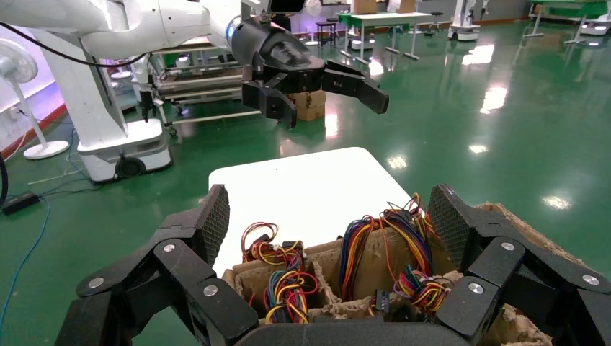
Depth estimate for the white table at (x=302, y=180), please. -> ~99.1 cm
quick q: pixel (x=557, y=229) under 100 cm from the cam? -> No
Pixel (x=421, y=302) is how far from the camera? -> ~34.4 cm
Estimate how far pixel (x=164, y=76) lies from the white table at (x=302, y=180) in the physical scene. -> ~245.8 cm
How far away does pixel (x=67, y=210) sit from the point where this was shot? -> ~180.1 cm
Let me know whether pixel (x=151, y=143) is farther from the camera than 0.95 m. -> Yes
